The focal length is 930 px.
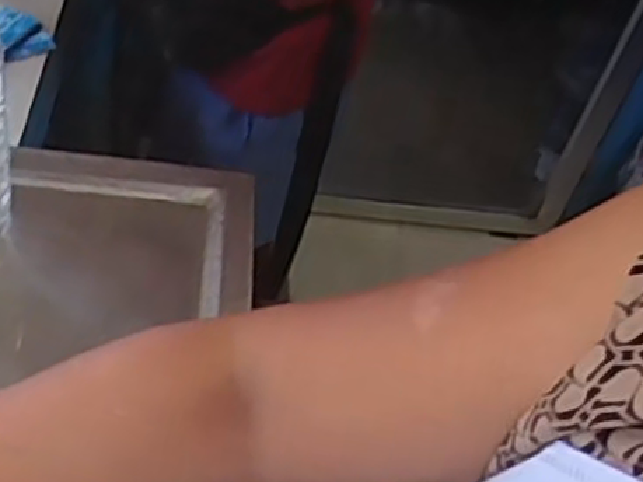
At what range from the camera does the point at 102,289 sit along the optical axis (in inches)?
26.02

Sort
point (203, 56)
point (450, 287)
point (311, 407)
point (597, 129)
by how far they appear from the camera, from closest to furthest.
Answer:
point (450, 287) → point (311, 407) → point (203, 56) → point (597, 129)

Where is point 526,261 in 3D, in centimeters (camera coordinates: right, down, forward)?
(7.0, 0.7, 34.0)

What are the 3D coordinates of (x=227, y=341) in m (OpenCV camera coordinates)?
(-0.041, 0.044, 0.406)

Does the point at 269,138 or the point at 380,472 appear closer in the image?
the point at 380,472

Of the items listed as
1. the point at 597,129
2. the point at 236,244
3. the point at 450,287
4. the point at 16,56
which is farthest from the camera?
the point at 597,129

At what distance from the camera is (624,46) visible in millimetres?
1775

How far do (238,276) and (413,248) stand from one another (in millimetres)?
1426

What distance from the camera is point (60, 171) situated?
2.390ft

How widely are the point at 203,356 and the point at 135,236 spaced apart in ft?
1.070

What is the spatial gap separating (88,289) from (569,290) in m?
0.421

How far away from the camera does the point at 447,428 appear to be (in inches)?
13.88

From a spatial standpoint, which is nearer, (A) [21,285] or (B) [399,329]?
(B) [399,329]

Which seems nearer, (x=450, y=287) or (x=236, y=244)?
(x=450, y=287)

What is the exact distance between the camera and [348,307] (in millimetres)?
387

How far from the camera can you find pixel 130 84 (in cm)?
146.7

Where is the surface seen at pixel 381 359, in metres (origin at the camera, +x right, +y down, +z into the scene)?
(0.022, 0.045, 0.364)

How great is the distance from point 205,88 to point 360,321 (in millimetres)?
692

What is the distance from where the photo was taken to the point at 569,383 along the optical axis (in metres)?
0.295

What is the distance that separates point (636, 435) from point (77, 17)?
122.0cm

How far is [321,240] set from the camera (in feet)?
6.735

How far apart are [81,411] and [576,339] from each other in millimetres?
205

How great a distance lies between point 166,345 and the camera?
40.6cm
